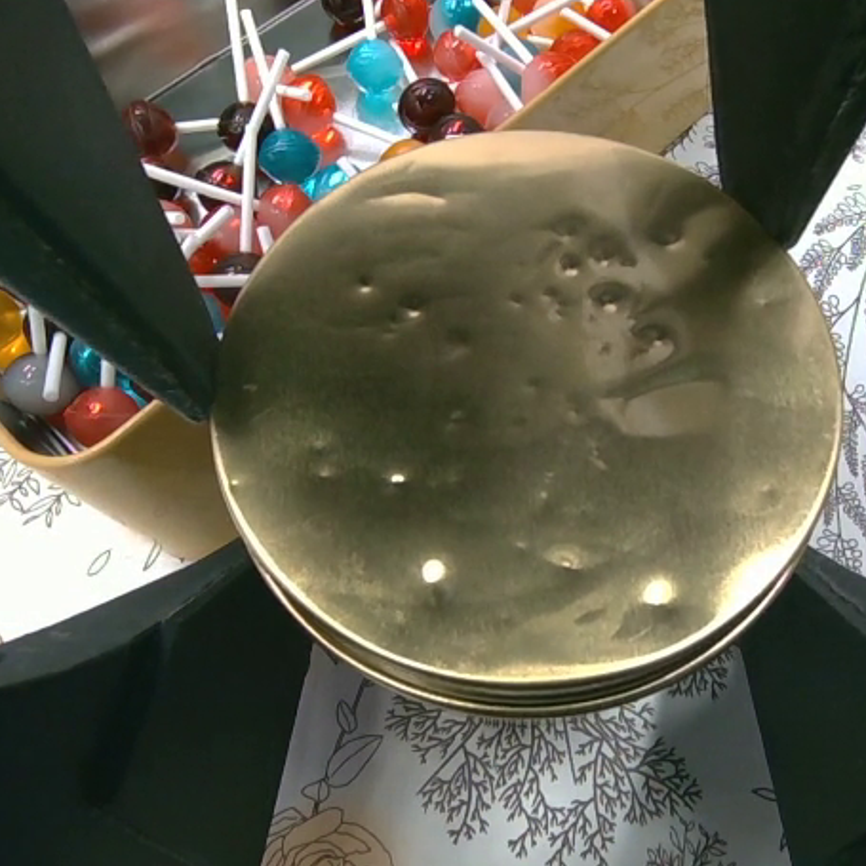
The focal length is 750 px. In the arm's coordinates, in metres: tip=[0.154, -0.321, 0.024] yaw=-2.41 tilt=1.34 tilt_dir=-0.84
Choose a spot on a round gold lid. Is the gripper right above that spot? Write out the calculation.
Round gold lid: pixel (530, 404)
Where the gripper would land: (526, 525)
Offset right in the image: about 0.000 m
Offset up in the image: about -0.006 m (as if seen from straight overhead; perspective puts the point's pixel above the landing spot)
Image right, in the arm's axes = (cos(yaw), sin(yaw)) = (cos(-2.41), sin(-2.41)) = (-0.744, -0.668)
Image up, in the arm's axes = (-sin(yaw), cos(yaw)) = (0.668, -0.744)
Move = offset right * image right + offset up * image up = 0.000 * (-0.744, -0.668) + (-0.006) * (0.668, -0.744) = (-0.004, 0.004) m
Goal = tip + move = (0.154, -0.321) + (-0.004, 0.004) = (0.150, -0.317) m
Length of the move = sqrt((-0.004)^2 + 0.004^2) = 0.006 m
Lined up (within 0.02 m)? 0.006 < 0.02, so yes
